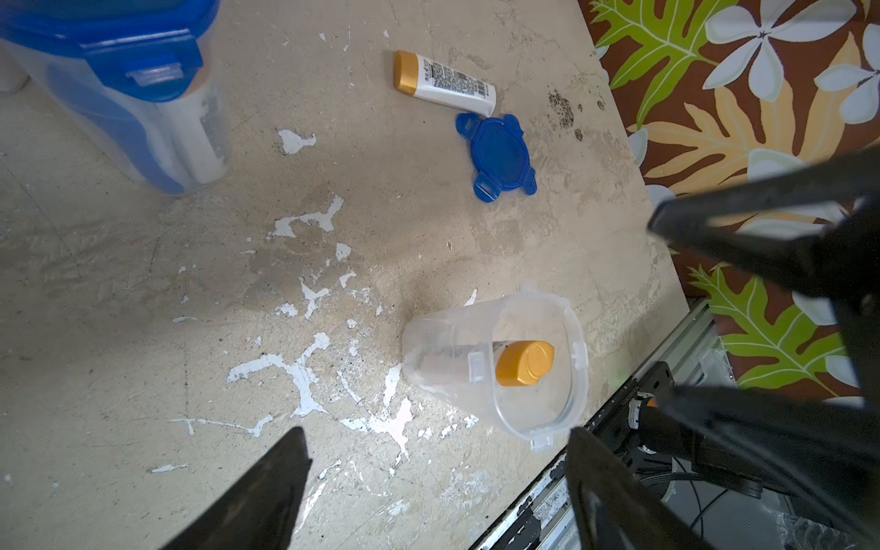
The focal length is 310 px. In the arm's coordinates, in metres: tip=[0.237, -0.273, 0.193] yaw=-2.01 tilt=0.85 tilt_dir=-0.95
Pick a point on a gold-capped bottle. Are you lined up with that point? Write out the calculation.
Gold-capped bottle: at (524, 364)
Going straight down, the gripper lands at: (329, 389)
Gap right in the image: about 0.094 m
Gap up in the image: about 0.020 m
Image right, in the arm's axes = (cos(yaw), sin(yaw)) = (cos(-2.01), sin(-2.01)) = (-0.425, -0.905)
Image up, in the arm's axes = (-sin(yaw), cos(yaw)) = (0.905, -0.425)
Move = gap right * image right + gap up * image up = 0.094 * (-0.425, -0.905) + 0.020 * (0.905, -0.425) = (-0.022, -0.094) m
New position = tip + move = (0.237, -0.273) + (-0.022, -0.094) = (0.215, -0.367) m
Distance to move = sqrt((-0.022)^2 + (-0.094)^2) = 0.097 m
Lined up (within 0.02 m)? 0.097 >= 0.02, so no
